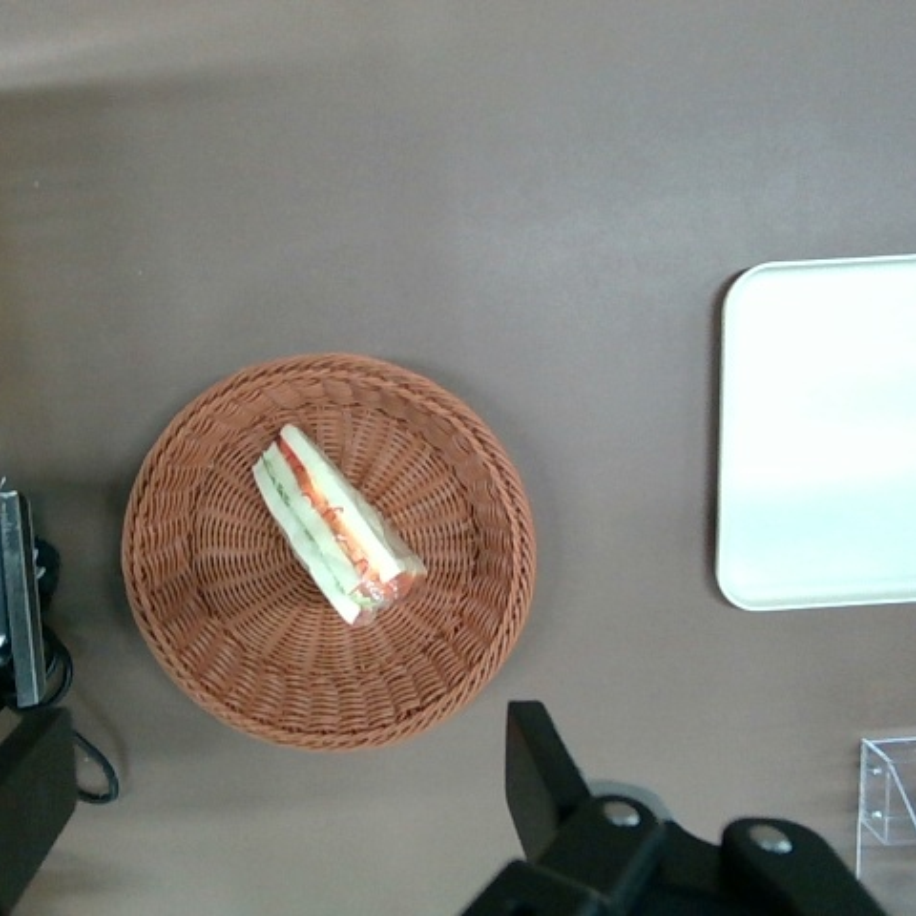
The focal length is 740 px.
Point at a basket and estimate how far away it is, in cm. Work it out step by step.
Pixel: (237, 621)
Endpoints: (123, 552), (533, 552)
Size in the image = 533 - 123 = 410 px
Real size ≈ 29.1 cm
Depth = focal length * real size / size in the image = 740 * 29.1 / 410 = 52.5 cm
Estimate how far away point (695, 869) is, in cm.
9.9
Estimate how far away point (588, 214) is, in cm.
53.5
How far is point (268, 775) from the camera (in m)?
0.62
